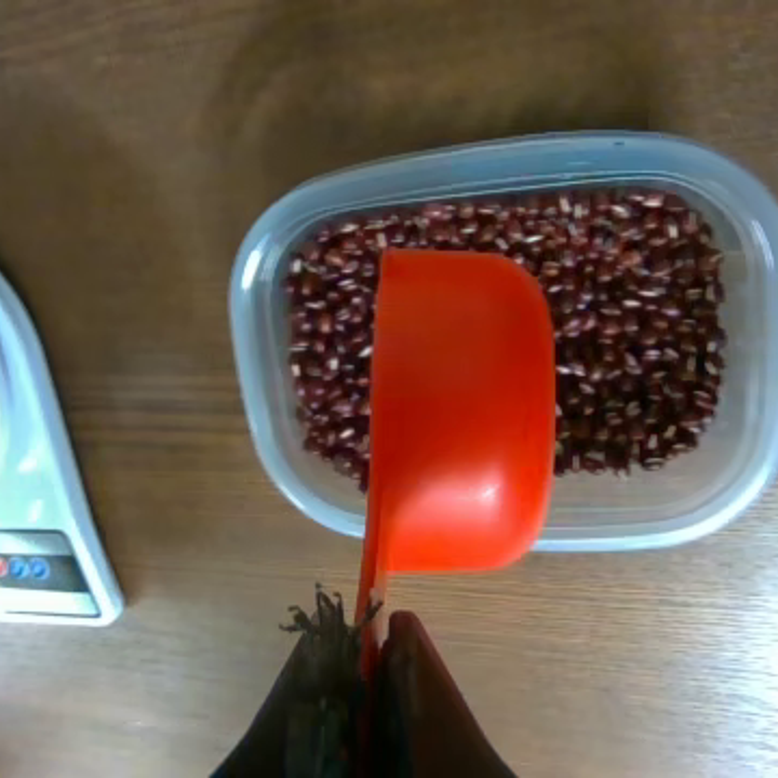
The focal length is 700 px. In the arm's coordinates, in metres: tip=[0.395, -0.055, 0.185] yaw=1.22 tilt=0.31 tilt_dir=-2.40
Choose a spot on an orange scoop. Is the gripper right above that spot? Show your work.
Orange scoop: at (461, 424)
Going straight down, the gripper lands at: (514, 340)
Gap right in the picture: about 0.008 m (measured in the arm's xy plane; from this camera angle, the point appears left of the landing spot)
Gap up in the picture: about 0.027 m (measured in the arm's xy plane; from this camera angle, the point appears below the landing spot)
Picture right, in the arm's axes = (cos(yaw), sin(yaw)) = (cos(1.22), sin(1.22)) = (0.344, 0.939)
Picture up, in the arm's axes = (-sin(yaw), cos(yaw)) = (-0.939, 0.344)
Move = gap right * picture right + gap up * picture up = 0.008 * (0.344, 0.939) + 0.027 * (-0.939, 0.344) = (-0.023, 0.017) m
Goal = tip + move = (0.395, -0.055) + (-0.023, 0.017) = (0.372, -0.038) m
Distance to move = sqrt((-0.023)^2 + 0.017^2) = 0.029 m
Lined up (within 0.02 m)? 0.029 >= 0.02, so no
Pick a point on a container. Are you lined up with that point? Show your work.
Container: at (658, 508)
Going straight down, the gripper lands at: (514, 340)
Gap right in the picture: about 0.050 m
Gap up in the picture: about -0.033 m
Picture right, in the arm's axes = (cos(yaw), sin(yaw)) = (cos(1.22), sin(1.22)) = (0.344, 0.939)
Picture up, in the arm's axes = (-sin(yaw), cos(yaw)) = (-0.939, 0.344)
Move = gap right * picture right + gap up * picture up = 0.050 * (0.344, 0.939) + (-0.033) * (-0.939, 0.344) = (0.048, 0.036) m
Goal = tip + move = (0.395, -0.055) + (0.048, 0.036) = (0.443, -0.019) m
Distance to move = sqrt(0.048^2 + 0.036^2) = 0.060 m
Lined up (within 0.02 m)? 0.060 >= 0.02, so no
